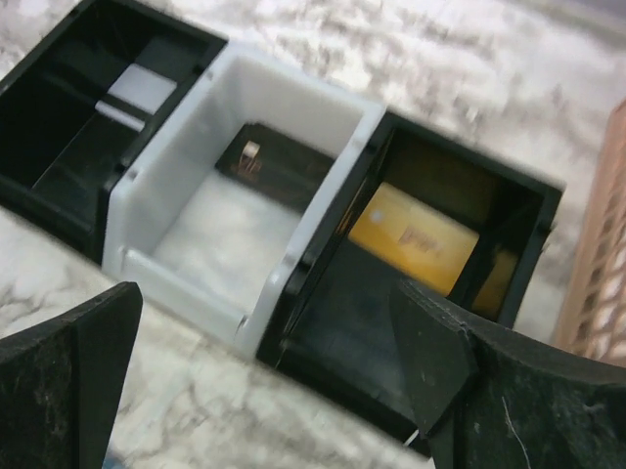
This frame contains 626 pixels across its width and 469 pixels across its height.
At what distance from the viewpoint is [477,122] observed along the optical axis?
0.378 m

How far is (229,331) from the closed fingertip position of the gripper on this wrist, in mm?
133

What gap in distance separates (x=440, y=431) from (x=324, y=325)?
0.197 m

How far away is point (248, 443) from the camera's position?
27.5 cm

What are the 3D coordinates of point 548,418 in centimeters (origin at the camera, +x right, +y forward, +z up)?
(3.6, 6.6, -2.8)

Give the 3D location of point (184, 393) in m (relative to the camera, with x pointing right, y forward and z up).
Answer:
(-0.089, 0.284, -0.109)

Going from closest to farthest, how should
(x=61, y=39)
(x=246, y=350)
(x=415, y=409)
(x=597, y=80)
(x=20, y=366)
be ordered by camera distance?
(x=20, y=366)
(x=415, y=409)
(x=246, y=350)
(x=61, y=39)
(x=597, y=80)

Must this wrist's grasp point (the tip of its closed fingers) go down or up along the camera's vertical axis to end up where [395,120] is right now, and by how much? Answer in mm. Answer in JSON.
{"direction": "up", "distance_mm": 94}

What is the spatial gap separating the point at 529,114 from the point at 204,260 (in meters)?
0.306

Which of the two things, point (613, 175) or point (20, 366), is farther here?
point (613, 175)

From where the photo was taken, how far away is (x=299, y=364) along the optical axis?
25.9 cm

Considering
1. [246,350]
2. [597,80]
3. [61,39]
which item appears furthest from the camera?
[597,80]

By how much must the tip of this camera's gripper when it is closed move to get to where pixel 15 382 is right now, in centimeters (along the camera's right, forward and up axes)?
(-3.9, -7.3, -0.9)

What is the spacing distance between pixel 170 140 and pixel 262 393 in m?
0.180

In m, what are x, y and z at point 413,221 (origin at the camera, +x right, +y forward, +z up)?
(0.077, 0.335, 0.010)

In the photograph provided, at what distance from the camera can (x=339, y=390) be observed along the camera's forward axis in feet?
0.846

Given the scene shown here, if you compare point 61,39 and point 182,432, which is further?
point 61,39

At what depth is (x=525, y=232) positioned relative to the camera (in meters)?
0.269

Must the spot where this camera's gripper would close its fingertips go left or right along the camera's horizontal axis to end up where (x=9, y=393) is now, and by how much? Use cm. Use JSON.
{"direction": "left", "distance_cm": 3.9}

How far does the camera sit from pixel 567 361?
0.081 metres

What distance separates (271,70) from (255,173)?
0.271ft

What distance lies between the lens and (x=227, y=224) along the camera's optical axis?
1.080 ft

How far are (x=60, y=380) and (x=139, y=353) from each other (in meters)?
0.218

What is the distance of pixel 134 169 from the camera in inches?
10.11

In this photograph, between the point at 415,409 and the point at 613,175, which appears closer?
the point at 415,409

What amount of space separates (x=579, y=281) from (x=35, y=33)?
0.522 m

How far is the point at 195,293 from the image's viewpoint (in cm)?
26.6
